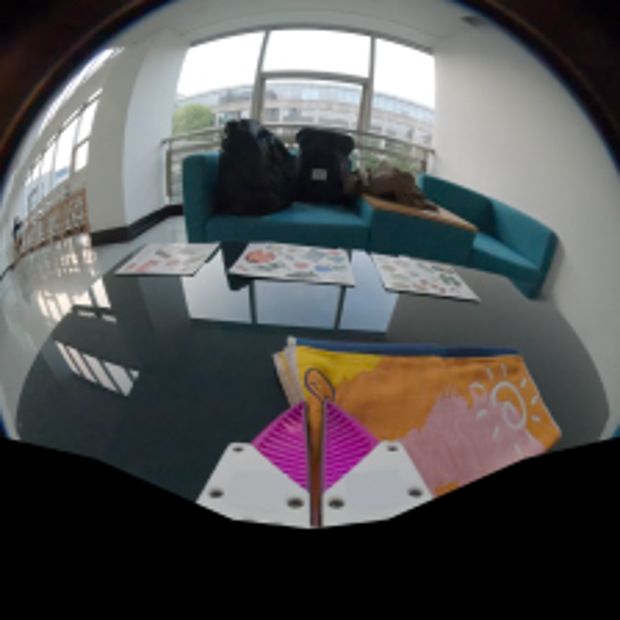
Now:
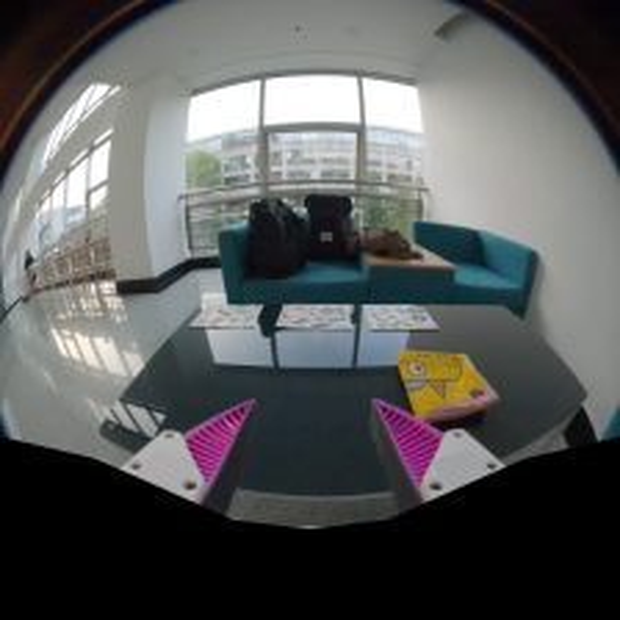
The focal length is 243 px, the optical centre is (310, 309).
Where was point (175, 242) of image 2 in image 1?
[153, 188]
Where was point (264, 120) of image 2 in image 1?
[262, 66]
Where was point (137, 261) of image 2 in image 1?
[110, 210]
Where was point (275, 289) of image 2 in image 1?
[249, 227]
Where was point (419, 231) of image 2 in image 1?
[427, 186]
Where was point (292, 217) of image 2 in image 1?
[278, 146]
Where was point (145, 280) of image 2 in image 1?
[117, 230]
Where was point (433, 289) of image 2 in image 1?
[448, 249]
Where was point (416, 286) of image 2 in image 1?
[429, 242]
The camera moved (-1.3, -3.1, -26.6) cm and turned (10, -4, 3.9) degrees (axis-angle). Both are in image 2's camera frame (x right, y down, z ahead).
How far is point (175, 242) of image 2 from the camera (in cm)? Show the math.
Match in image 1: (153, 188)
Lens distortion: too large to triangulate
Depth ≈ 280.8 cm
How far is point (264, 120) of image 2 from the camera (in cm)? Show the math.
Match in image 1: (262, 66)
Lens distortion: too large to triangulate
Depth ≈ 249.4 cm
